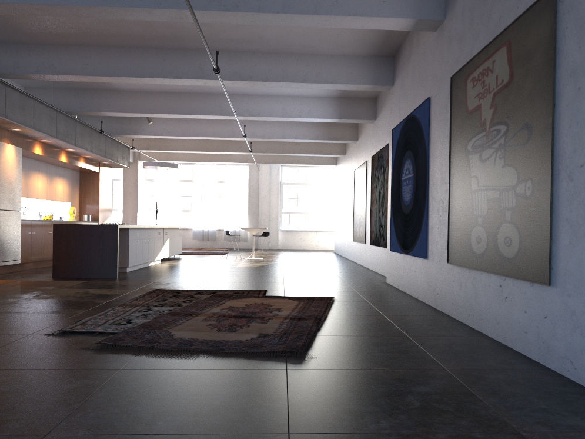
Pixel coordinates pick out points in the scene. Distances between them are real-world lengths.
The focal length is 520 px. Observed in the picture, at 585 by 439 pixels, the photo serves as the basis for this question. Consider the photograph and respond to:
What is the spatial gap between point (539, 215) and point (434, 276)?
2.72 m

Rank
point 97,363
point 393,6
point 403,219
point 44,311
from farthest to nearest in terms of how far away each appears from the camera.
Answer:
point 403,219 > point 393,6 > point 44,311 > point 97,363

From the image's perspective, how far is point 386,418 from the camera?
260cm

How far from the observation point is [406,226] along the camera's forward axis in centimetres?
786

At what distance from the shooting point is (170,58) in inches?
356

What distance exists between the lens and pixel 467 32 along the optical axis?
5.42 m

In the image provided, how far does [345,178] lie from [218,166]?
772 centimetres

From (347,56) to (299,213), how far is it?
14.8 metres

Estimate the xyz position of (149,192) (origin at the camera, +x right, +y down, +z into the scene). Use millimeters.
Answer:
(-6339, -1203, 23344)

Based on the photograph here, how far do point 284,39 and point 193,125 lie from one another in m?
6.95

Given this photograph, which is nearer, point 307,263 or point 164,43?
point 164,43

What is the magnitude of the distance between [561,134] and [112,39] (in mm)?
7382

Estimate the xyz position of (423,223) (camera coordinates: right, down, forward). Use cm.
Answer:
(175, 5, 693)

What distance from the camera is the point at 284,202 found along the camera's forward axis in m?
23.6

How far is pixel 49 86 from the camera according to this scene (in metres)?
11.7

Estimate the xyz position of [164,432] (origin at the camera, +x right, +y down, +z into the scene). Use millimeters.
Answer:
(-589, 987, 2412)

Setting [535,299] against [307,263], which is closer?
[535,299]

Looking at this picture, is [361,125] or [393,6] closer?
[393,6]

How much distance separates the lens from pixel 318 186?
23657 millimetres

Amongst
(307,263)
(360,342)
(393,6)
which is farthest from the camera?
(307,263)

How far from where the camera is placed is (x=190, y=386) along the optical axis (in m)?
3.11

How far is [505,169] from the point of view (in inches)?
172

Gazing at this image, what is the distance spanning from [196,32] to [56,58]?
2600mm
